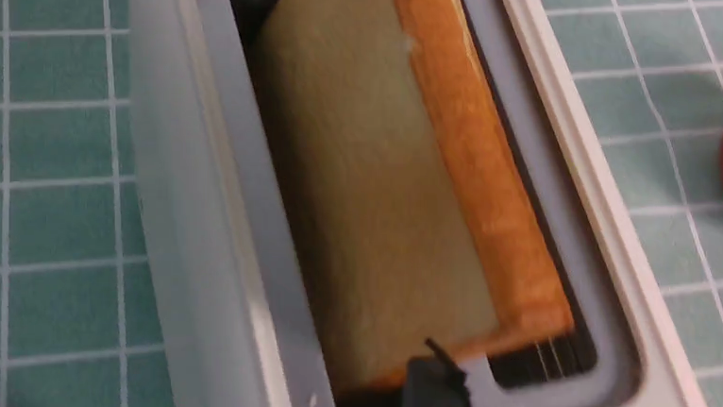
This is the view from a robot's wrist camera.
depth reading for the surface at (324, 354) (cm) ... 21
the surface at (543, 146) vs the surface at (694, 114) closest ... surface at (543, 146)
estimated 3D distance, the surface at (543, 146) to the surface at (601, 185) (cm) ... 2
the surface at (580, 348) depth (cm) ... 21
